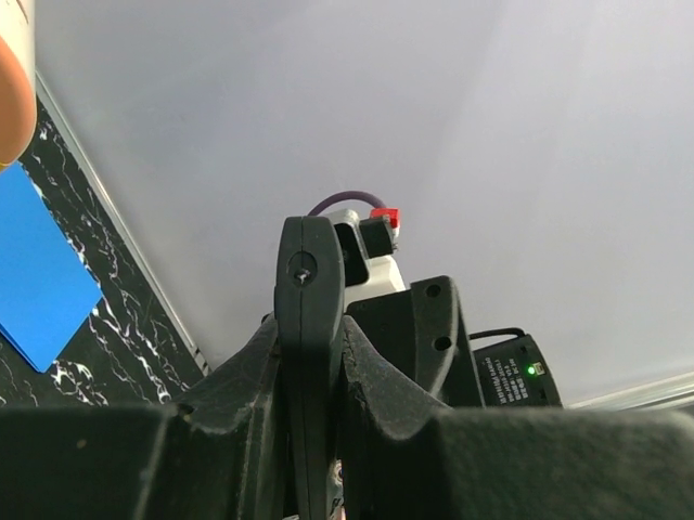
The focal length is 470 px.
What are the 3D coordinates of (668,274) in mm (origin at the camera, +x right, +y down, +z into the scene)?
(509, 23, 766)

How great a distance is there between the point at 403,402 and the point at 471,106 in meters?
0.671

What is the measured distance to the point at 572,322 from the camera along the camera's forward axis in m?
0.806

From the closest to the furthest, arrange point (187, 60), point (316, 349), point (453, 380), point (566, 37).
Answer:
point (316, 349), point (453, 380), point (566, 37), point (187, 60)

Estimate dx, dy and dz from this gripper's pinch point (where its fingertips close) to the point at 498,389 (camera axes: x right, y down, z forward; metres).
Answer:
(0.101, 0.058, 0.134)

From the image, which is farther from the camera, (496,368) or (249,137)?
(249,137)

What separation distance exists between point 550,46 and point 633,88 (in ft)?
0.428

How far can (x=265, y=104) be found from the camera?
700mm

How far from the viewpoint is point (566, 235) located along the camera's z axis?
0.747 metres

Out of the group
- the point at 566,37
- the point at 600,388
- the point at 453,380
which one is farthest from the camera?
the point at 600,388

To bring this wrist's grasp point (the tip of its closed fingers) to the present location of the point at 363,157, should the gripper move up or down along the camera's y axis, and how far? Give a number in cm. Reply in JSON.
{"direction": "up", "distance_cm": 17.5}

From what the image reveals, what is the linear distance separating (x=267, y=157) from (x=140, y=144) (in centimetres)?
20.7

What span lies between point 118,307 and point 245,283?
220mm

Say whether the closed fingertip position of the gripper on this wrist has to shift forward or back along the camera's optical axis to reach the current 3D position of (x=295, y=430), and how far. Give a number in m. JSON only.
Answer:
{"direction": "back", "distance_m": 0.046}

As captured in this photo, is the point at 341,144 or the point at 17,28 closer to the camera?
the point at 17,28

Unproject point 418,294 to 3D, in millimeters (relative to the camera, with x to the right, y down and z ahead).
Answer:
(35, 17, 236)

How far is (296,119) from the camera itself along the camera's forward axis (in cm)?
70.5

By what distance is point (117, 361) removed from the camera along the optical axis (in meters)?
0.600

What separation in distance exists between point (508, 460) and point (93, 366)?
628 mm

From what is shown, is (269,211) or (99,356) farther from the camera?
(269,211)

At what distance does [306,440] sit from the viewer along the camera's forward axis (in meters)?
0.104

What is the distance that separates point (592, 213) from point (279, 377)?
2.464 ft

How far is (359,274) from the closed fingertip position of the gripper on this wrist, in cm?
12.2

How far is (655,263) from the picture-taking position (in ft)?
2.492

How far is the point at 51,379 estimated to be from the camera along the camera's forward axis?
489 mm

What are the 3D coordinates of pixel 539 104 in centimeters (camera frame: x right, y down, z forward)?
(27.0, -21.9, 67.4)

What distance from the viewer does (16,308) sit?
472mm
